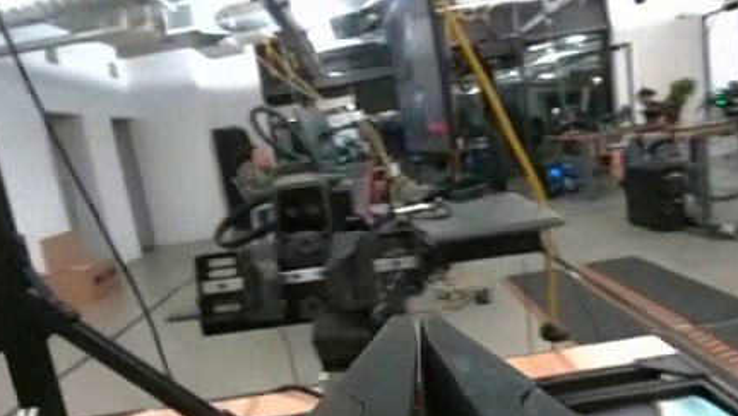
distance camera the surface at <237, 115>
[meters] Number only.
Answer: 5.4
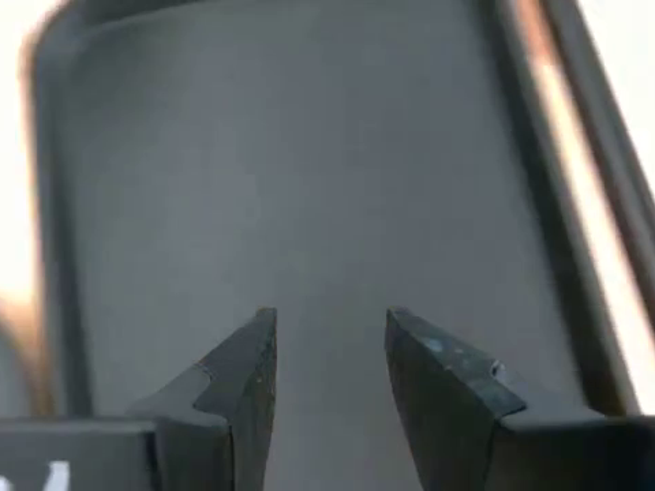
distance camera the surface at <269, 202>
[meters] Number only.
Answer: 0.3
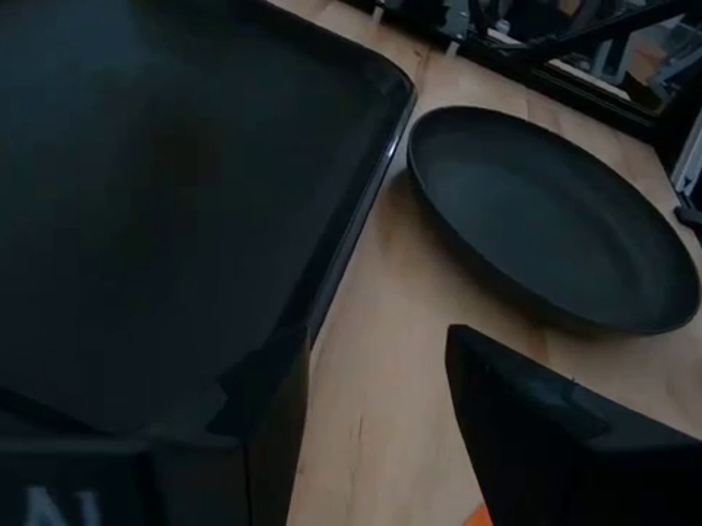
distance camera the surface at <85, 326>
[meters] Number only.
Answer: 0.2
